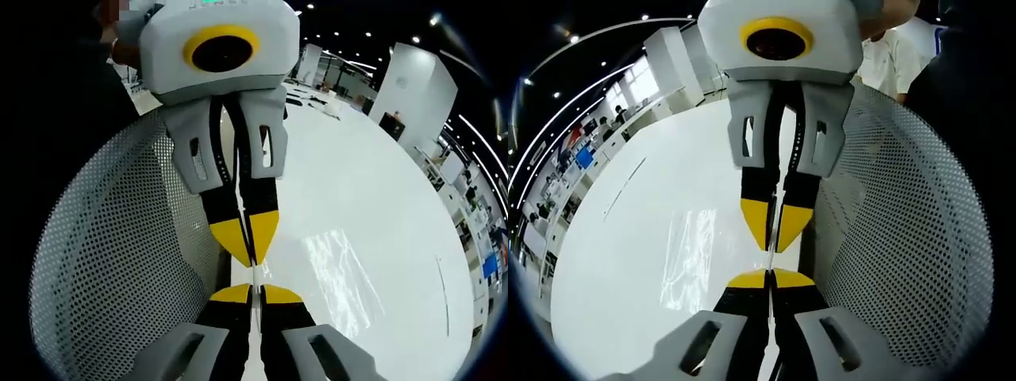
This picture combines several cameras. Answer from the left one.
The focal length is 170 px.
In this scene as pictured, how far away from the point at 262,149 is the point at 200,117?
0.149ft

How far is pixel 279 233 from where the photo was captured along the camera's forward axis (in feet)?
0.792

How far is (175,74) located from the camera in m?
0.056

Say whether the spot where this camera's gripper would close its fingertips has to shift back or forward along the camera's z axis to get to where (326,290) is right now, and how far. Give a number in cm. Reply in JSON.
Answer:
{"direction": "forward", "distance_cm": 6.5}

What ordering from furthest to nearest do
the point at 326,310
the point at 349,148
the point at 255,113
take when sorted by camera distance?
the point at 349,148, the point at 326,310, the point at 255,113

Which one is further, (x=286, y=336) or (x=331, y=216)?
(x=331, y=216)

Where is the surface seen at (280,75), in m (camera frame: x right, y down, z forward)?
(0.013, -0.068, 0.069)

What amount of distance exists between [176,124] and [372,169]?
0.561 meters

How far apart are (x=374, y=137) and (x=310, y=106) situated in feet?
1.411

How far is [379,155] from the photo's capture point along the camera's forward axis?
55.2cm

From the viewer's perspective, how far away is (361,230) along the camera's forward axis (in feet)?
0.889

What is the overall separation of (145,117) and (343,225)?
0.343 meters

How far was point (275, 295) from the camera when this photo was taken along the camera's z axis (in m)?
0.091

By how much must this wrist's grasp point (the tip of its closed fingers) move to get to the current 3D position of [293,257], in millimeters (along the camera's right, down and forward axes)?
(42, 20, 92)

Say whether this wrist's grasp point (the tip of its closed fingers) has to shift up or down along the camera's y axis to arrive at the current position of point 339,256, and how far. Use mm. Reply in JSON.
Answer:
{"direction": "down", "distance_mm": 29}

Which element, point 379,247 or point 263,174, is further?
point 379,247

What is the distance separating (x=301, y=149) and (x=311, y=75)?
18.621 feet

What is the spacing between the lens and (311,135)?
0.489m

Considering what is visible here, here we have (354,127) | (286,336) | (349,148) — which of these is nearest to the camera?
(286,336)

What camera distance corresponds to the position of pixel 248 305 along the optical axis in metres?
0.079

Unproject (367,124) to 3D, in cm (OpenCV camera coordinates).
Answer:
(79.6, -55.4, 89.6)

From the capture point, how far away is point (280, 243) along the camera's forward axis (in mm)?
231

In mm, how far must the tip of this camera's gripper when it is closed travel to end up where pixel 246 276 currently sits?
78

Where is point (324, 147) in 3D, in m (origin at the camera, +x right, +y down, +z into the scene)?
(0.209, -0.168, 0.454)

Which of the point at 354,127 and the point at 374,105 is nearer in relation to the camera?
the point at 354,127

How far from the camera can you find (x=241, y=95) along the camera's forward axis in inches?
3.49

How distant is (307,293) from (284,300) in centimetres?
13.2
